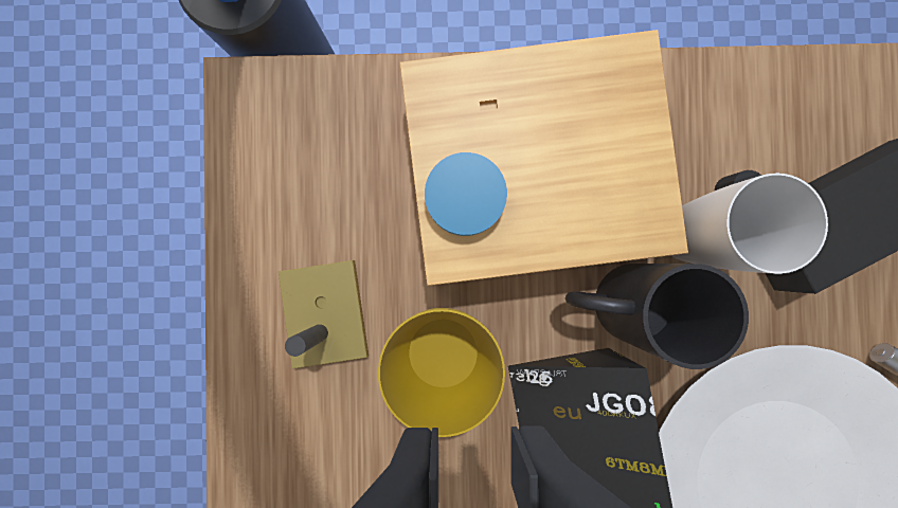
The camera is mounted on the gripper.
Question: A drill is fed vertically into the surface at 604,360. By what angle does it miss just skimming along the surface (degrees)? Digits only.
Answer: 0

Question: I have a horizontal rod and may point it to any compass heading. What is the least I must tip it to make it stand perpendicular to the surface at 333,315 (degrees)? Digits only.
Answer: 90

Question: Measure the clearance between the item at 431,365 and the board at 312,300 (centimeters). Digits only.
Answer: 2.9

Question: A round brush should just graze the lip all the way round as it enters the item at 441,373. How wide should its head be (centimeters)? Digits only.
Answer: 8.2

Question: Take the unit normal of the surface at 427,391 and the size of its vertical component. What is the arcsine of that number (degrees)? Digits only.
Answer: 23

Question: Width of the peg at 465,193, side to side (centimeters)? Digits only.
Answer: 5.4

